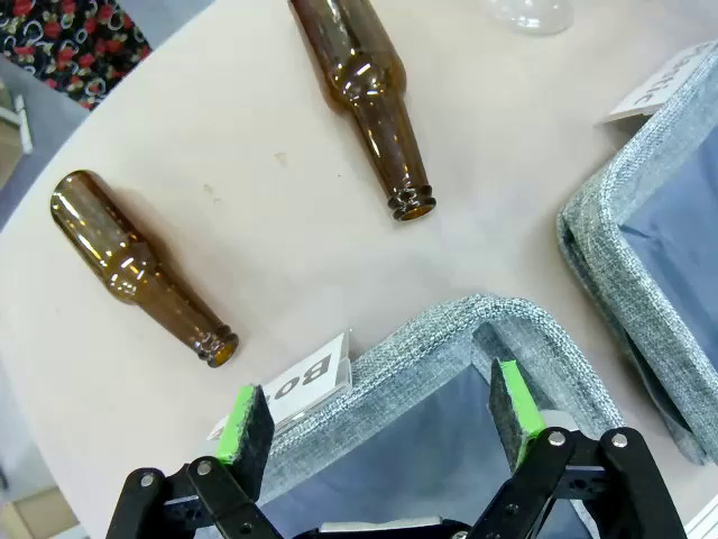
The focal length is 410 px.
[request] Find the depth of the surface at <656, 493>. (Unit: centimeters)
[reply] About 6.4 cm from the camera.
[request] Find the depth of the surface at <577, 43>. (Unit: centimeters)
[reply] About 24.6 cm from the camera.
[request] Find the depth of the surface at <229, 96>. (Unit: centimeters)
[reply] About 28.4 cm from the camera.
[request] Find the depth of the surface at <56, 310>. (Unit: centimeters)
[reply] About 29.5 cm from the camera.
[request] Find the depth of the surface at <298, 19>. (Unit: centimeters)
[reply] About 24.0 cm from the camera.
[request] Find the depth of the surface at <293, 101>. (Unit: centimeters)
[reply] About 27.4 cm from the camera.
